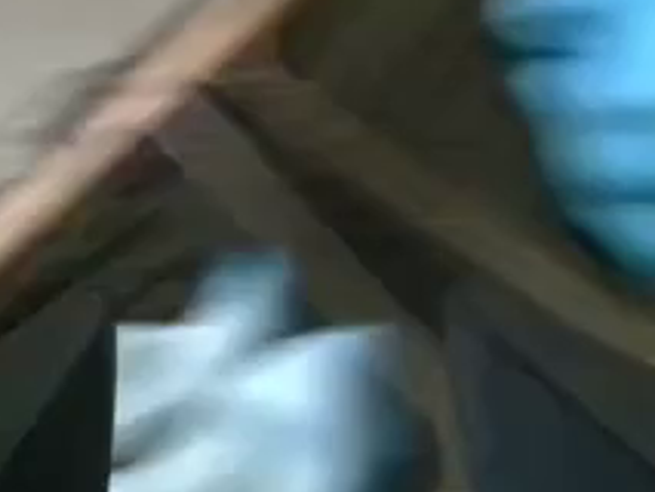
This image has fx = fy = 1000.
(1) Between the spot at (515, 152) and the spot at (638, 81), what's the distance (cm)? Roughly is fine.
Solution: about 7 cm
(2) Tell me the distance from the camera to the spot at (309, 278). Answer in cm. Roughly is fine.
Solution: about 49 cm
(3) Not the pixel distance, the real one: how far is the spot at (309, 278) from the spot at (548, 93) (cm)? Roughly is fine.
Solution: about 15 cm
